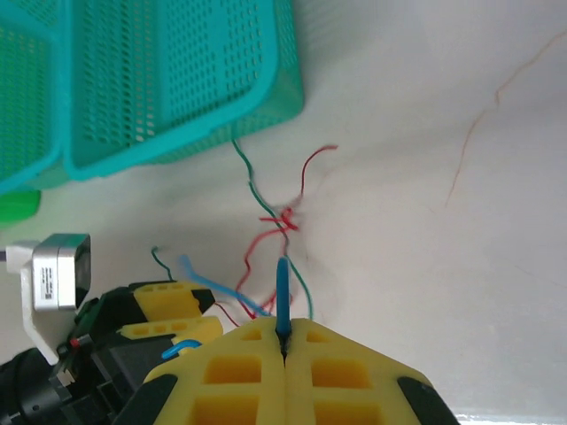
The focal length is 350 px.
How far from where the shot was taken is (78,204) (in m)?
0.525

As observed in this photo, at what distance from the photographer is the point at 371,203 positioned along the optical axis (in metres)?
0.286

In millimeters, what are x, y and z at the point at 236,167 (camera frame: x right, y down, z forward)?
(-47, -47, 365)

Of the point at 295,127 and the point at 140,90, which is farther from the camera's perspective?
the point at 140,90

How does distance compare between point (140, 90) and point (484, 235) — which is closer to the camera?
point (484, 235)

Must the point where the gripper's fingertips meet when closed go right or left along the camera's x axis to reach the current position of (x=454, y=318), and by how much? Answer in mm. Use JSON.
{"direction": "right", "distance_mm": 122}

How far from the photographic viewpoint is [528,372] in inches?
8.67

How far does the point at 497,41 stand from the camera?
247 mm

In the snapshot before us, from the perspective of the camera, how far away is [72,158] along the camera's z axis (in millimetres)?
346

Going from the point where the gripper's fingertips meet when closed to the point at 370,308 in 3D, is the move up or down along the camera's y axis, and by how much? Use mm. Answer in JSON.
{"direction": "down", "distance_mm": 43}

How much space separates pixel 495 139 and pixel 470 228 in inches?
2.56

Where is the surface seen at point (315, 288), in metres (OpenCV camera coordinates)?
(0.030, 0.066, 0.305)

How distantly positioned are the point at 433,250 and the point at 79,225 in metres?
0.492

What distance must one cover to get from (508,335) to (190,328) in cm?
20.9

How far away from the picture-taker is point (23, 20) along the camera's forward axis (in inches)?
22.51

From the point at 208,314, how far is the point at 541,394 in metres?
0.283

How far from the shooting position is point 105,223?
1.583ft

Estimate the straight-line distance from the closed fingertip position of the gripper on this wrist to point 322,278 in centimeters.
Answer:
21.3

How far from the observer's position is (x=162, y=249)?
1.362 feet

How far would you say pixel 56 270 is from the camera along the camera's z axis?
0.210 m

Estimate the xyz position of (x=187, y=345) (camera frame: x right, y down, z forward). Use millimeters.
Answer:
(-57, 81, 211)

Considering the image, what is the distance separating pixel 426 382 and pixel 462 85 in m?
0.256

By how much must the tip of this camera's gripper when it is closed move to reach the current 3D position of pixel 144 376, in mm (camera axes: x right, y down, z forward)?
(-83, 65, 113)

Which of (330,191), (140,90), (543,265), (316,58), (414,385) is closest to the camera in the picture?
(414,385)

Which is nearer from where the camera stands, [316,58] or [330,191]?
[330,191]

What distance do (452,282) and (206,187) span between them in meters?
0.259

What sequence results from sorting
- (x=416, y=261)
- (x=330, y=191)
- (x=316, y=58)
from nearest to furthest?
(x=416, y=261) < (x=330, y=191) < (x=316, y=58)
